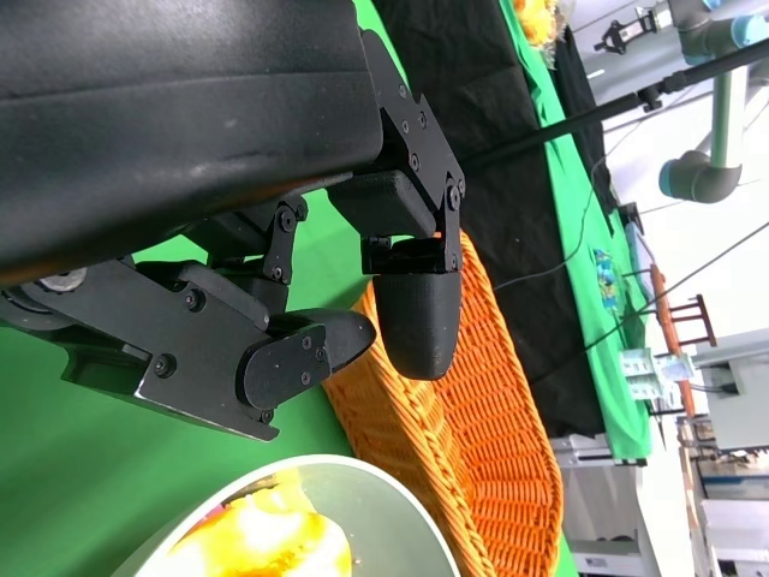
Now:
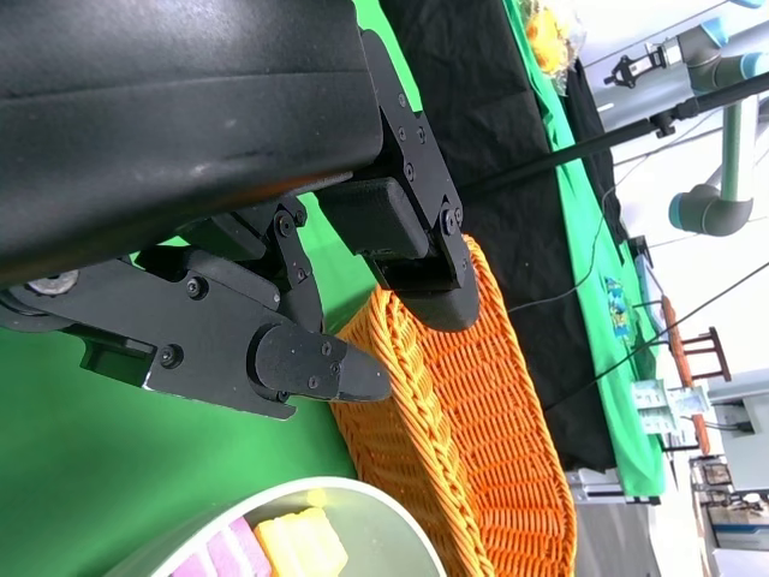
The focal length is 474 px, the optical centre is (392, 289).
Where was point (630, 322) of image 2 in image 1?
[619, 292]
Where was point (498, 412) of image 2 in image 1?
[488, 393]
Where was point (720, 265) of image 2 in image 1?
[710, 230]
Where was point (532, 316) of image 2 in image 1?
[523, 291]
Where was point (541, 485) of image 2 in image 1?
[529, 458]
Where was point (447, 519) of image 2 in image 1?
[439, 500]
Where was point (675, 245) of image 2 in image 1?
[665, 212]
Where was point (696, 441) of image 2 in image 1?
[682, 405]
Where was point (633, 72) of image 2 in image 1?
[624, 38]
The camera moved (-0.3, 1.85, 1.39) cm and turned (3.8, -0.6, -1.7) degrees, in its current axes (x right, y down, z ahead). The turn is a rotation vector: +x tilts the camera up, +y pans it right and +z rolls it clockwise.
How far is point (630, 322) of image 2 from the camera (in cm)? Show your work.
Same point in image 1: (619, 292)
Lens distortion: small
With the camera's turn undone = (619, 292) rotated by (-3.8, 0.6, 1.7) degrees = (625, 330)
Parallax in y = 330 - 322 = 8 px, too small to triangulate
Depth ~ 99.2 cm
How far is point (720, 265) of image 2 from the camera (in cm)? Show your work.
Same point in image 1: (710, 230)
Lens distortion: small
With the camera's turn undone = (710, 230) rotated by (-3.8, 0.6, 1.7) degrees = (717, 271)
Parallax in y = 271 - 265 = 6 px, too small to triangulate
Depth ~ 168.3 cm
